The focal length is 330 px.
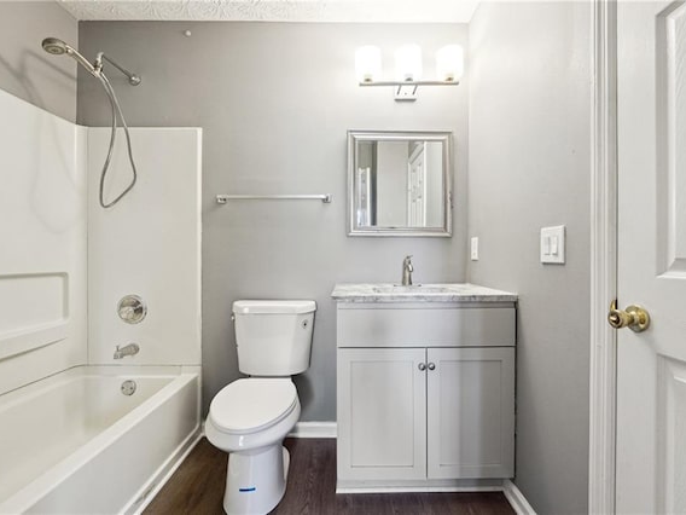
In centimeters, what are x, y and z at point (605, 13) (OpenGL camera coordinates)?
(69, 64, -85)

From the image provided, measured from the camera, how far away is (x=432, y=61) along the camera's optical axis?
6.06 ft

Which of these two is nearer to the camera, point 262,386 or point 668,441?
point 668,441

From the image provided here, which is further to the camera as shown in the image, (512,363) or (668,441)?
(512,363)

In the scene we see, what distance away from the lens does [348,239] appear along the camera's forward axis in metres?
1.88

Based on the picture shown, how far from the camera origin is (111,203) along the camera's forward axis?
1820 millimetres

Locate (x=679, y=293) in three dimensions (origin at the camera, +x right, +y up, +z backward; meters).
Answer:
(0.72, -0.08, -0.68)

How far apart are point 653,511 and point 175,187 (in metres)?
2.22

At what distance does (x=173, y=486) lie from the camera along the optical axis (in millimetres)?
1482

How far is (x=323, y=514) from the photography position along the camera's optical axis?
4.27 feet

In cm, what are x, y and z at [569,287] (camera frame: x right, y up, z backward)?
(70, -9, -100)

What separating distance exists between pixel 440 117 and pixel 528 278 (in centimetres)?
108

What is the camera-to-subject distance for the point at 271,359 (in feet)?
5.50

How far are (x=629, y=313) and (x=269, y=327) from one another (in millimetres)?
1402

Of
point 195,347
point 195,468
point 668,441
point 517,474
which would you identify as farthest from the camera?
point 195,347

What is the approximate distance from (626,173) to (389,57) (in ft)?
4.78

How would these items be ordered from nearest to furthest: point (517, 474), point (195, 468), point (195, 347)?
point (517, 474) < point (195, 468) < point (195, 347)

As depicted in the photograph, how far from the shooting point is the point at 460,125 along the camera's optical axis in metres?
1.87

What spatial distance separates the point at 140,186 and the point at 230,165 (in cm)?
50

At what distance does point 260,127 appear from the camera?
6.23 ft

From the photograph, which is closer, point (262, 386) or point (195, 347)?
point (262, 386)

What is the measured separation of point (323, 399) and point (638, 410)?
1.45 m

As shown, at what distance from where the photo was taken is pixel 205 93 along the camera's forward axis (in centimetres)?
191
